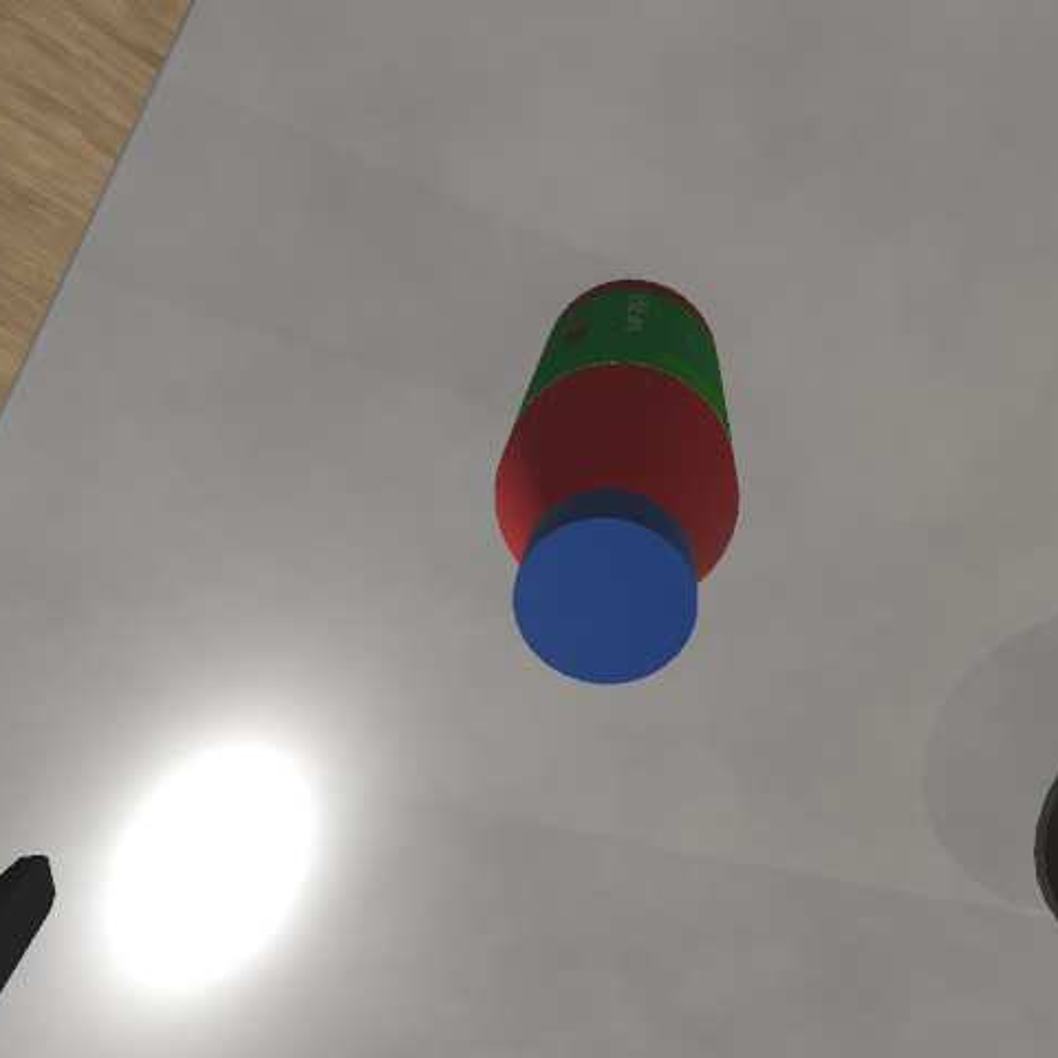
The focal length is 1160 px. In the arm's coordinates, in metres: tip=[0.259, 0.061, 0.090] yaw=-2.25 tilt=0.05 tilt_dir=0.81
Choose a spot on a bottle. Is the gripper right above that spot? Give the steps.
Bottle: at (618, 483)
Going straight down, the gripper lands at: (600, 598)
Offset right in the picture ≈ 0.002 m
Offset up in the picture ≈ 0.013 m
Picture right, in the arm's axes = (cos(yaw), sin(yaw)) = (cos(-2.25), sin(-2.25)) = (-0.628, -0.778)
Picture up, in the arm's axes = (-sin(yaw), cos(yaw)) = (0.778, -0.628)
Move = offset right · picture right + offset up · picture up = 0.002 · (-0.628, -0.778) + 0.013 · (0.778, -0.628) = (0.009, -0.010) m
Goal = tip + move = (0.259, 0.061) + (0.009, -0.010) = (0.268, 0.051) m
Length of the move = √(0.009² + (-0.010)²) = 0.013 m
Lined up (within 0.02 m)? 0.013 < 0.02, so yes
